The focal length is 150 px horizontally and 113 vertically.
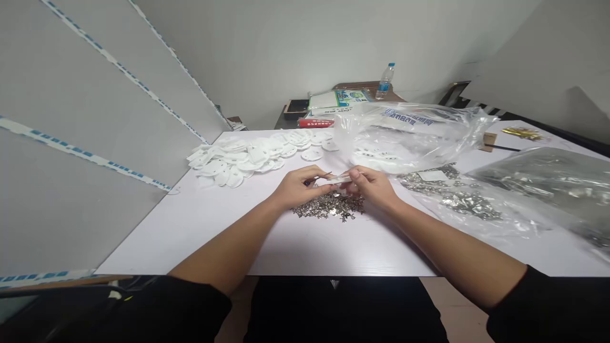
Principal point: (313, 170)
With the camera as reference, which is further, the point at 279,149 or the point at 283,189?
the point at 279,149

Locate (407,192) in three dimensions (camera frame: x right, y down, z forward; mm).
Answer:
(223, 68, 355)

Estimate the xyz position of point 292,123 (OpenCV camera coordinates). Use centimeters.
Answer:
(-12.6, -38.9, 91.4)

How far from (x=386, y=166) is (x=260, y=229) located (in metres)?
0.338

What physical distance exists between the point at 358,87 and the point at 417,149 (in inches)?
36.52

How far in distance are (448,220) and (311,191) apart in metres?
0.290

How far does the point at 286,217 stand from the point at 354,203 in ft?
0.510

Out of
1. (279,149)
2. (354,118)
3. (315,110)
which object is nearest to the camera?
(354,118)

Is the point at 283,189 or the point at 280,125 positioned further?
the point at 280,125

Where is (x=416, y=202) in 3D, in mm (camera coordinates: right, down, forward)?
(232, 93, 337)

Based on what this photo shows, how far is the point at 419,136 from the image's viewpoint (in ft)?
1.475

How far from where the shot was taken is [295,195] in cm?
26.1

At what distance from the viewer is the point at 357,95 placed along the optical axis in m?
0.970

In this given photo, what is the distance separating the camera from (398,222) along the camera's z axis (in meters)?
0.254

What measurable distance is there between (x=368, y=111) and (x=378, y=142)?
13.0 centimetres

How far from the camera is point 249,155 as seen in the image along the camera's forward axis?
0.434 metres

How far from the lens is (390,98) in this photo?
993mm

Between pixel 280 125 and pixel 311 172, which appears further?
pixel 280 125

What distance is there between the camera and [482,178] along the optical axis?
366 millimetres

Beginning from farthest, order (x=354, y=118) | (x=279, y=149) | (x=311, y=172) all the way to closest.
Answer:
(x=279, y=149) → (x=354, y=118) → (x=311, y=172)

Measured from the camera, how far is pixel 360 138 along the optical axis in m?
0.516

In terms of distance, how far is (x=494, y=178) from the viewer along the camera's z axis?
0.350 m

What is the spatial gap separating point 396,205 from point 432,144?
312mm
